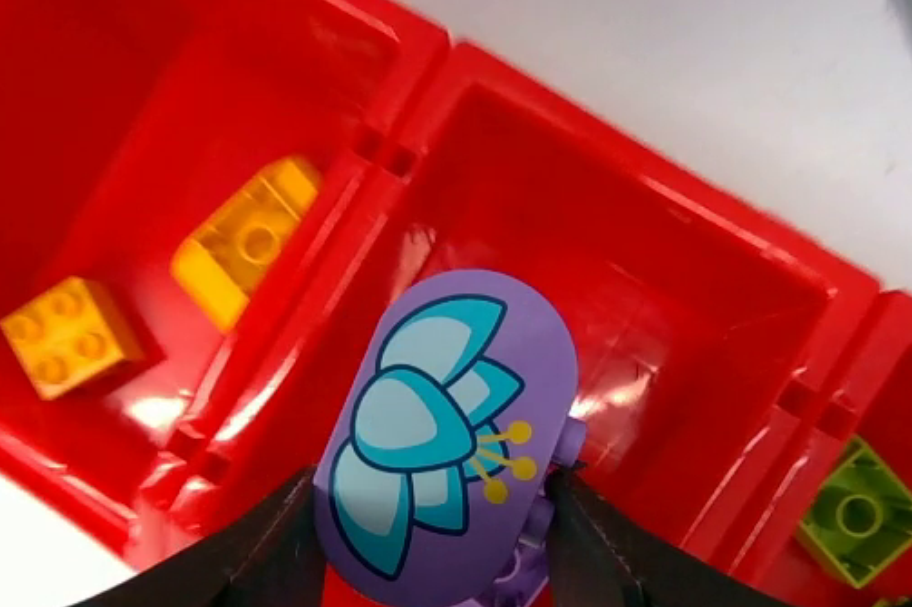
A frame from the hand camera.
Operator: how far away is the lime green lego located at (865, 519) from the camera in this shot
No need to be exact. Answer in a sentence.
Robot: I'd estimate 0.22 m.
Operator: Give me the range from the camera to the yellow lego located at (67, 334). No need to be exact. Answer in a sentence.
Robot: I'd estimate 0.24 m.
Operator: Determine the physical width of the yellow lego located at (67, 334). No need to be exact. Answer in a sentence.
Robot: I'd say 0.03 m.
